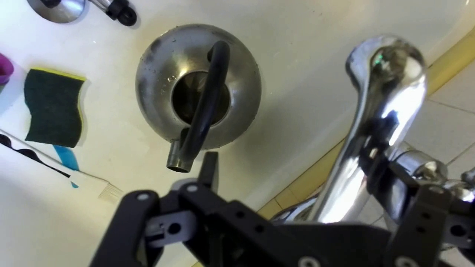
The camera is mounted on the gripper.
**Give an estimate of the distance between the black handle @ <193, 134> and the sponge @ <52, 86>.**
They're about 11.4 inches apart.

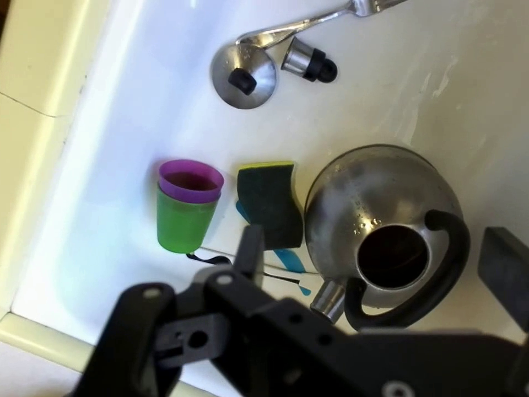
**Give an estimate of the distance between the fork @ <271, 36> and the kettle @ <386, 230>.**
They're about 10.1 inches apart.

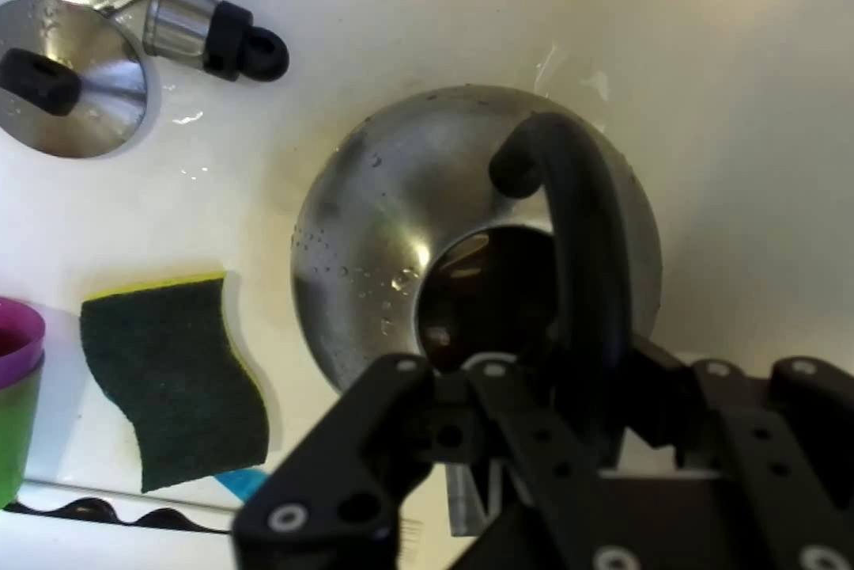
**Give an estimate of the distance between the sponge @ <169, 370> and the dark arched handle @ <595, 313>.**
They're about 10.6 inches apart.

